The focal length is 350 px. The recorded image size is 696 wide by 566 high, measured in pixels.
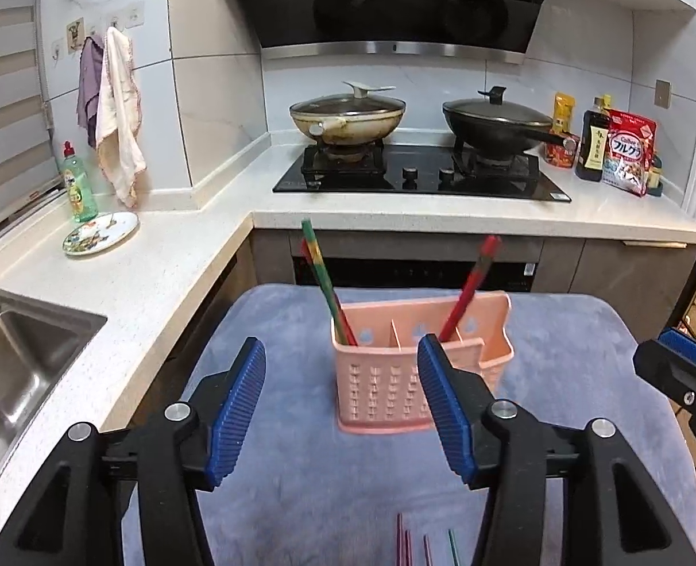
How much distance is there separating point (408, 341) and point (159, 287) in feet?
1.321

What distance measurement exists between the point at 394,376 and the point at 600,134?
40.36 inches

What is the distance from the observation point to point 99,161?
63.9 centimetres

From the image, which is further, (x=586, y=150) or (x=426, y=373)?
(x=586, y=150)

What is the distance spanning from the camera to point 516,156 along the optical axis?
3.099 ft

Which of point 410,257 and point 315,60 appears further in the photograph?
point 315,60

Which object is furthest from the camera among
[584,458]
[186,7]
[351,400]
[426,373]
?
[186,7]

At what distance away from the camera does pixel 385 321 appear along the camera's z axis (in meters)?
0.363

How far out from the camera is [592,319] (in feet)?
1.681

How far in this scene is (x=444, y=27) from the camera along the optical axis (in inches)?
33.51

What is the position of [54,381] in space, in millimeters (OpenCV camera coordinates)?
(-394, 147, 342)

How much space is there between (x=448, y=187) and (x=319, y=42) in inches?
25.53

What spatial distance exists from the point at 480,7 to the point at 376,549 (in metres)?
1.231

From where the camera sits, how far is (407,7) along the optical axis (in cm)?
80.2

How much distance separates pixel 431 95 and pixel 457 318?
101.5 cm

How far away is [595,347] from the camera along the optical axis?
1.507ft

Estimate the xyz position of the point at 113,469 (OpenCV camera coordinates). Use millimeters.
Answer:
(-55, 46, 62)

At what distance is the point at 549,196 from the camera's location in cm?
77.3

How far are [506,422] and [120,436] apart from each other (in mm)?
94

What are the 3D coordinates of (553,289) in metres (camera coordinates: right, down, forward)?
(0.535, 0.029, 0.812)

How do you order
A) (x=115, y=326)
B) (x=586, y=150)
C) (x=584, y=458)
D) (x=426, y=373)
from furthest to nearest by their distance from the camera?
(x=586, y=150) > (x=115, y=326) > (x=426, y=373) > (x=584, y=458)

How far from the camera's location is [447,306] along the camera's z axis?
358mm

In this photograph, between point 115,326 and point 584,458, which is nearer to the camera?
point 584,458
